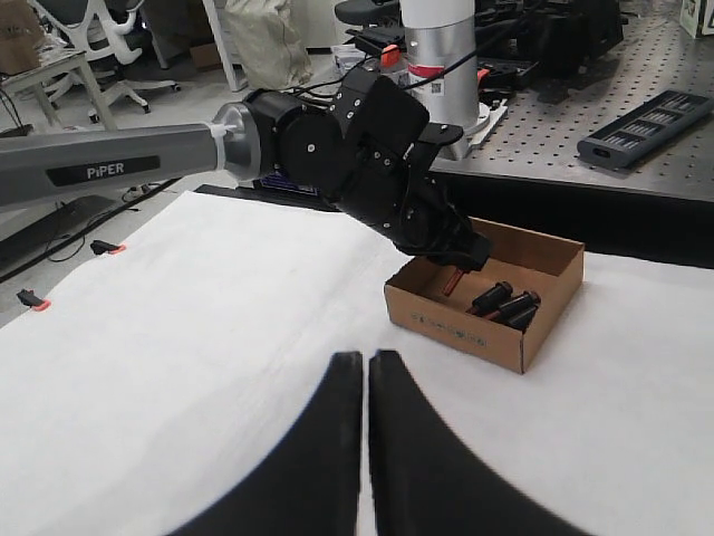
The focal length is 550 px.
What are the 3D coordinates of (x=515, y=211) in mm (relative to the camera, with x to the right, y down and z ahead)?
(193, -40, 691)

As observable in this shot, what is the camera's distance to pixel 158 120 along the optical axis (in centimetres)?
347.9

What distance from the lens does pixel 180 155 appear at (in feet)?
1.21

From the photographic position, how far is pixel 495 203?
0.70 m

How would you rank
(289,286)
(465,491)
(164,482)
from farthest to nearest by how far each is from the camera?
1. (289,286)
2. (164,482)
3. (465,491)

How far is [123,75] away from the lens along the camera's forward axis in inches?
151.58

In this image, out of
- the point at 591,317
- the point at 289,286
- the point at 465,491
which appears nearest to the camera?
the point at 465,491

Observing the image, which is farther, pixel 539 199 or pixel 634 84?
pixel 634 84

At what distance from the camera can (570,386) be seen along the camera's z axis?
474 mm

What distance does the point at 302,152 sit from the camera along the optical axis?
39.8 centimetres

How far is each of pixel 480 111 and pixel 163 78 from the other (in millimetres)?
3929

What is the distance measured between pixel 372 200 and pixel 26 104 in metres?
3.13

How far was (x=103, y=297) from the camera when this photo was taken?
0.71 metres

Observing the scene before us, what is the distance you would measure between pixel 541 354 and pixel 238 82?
3581 mm

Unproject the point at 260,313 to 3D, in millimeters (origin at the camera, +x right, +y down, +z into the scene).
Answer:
(-117, 80, 628)

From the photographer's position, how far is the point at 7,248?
249.0cm

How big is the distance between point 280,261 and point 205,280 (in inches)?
3.83

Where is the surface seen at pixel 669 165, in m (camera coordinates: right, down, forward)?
(0.346, -0.087, 0.622)

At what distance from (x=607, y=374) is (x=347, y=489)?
46.5 centimetres

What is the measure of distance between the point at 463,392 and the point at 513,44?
2.147ft

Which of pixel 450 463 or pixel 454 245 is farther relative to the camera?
pixel 454 245

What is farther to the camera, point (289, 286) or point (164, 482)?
point (289, 286)

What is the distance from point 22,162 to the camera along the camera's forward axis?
1.026 ft
